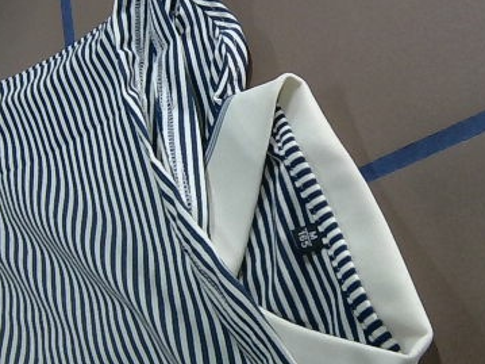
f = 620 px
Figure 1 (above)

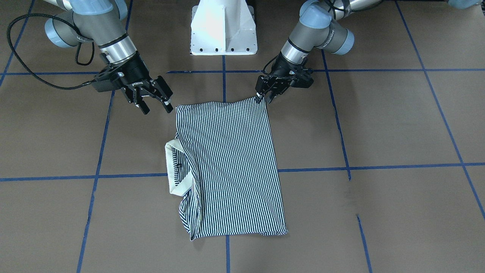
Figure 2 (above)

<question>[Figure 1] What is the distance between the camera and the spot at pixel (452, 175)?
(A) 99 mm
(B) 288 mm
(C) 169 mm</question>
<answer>B</answer>
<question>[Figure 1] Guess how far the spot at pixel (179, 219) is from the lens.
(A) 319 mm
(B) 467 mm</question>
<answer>A</answer>
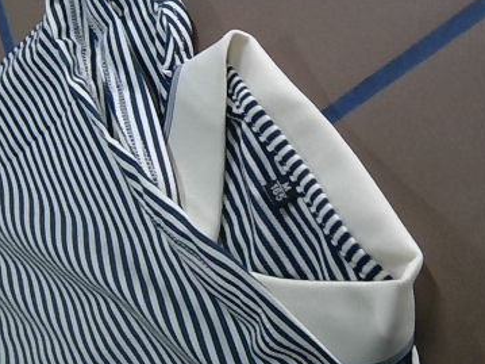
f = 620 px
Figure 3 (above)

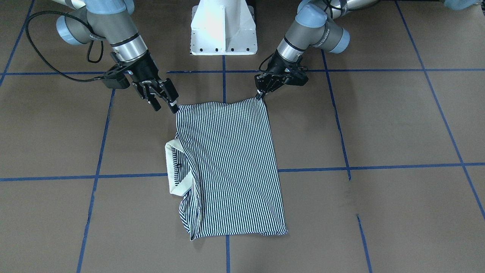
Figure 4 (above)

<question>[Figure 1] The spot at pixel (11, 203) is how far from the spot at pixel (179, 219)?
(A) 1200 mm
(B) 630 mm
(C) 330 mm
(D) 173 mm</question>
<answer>D</answer>
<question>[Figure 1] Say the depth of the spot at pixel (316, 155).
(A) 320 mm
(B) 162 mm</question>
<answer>A</answer>
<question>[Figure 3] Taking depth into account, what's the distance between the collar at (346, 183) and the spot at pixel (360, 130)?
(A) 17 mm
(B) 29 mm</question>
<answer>B</answer>
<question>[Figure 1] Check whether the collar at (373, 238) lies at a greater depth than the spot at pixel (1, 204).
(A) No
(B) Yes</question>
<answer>A</answer>
